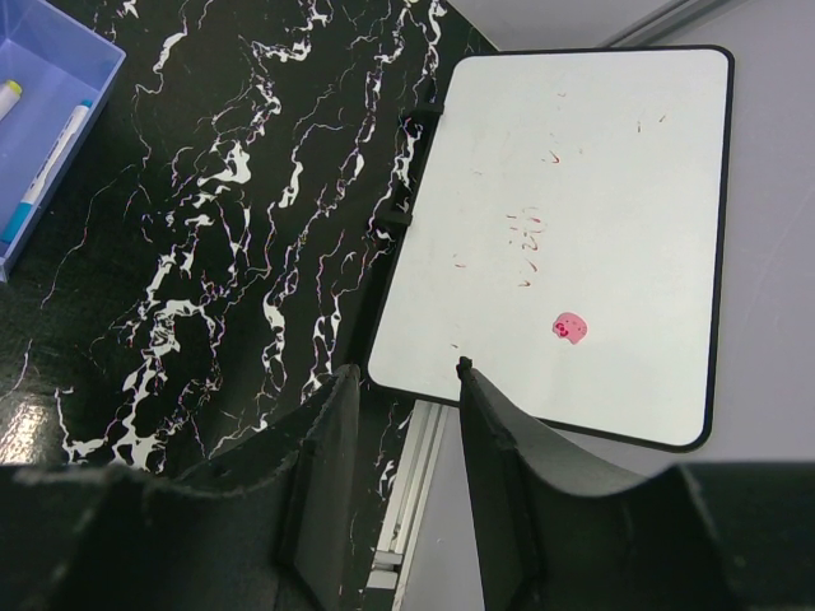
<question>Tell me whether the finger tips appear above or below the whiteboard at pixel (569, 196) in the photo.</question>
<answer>Below</answer>
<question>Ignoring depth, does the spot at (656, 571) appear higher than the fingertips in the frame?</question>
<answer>No</answer>
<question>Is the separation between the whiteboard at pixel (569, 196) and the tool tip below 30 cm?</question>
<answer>No</answer>
